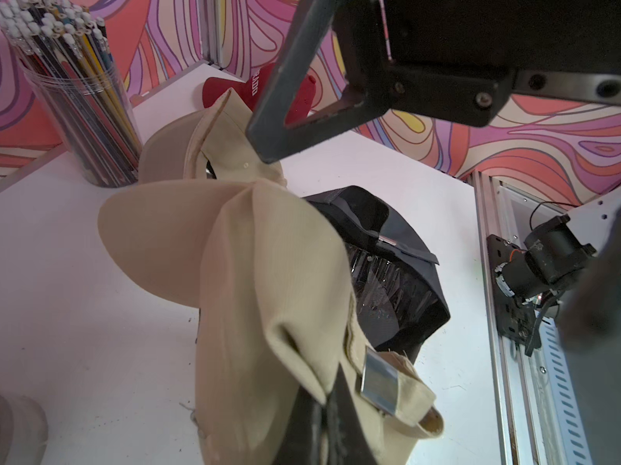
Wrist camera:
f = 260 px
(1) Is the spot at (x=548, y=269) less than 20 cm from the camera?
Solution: No
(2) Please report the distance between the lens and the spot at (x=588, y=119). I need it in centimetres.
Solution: The distance from the camera to the spot at (x=588, y=119) is 49.8 cm.
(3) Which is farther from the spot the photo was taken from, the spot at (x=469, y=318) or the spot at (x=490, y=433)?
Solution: Given the spot at (x=469, y=318) and the spot at (x=490, y=433), the farther one from the lens is the spot at (x=469, y=318).
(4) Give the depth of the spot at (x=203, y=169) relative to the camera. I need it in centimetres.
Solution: The spot at (x=203, y=169) sits 36.5 cm from the camera.
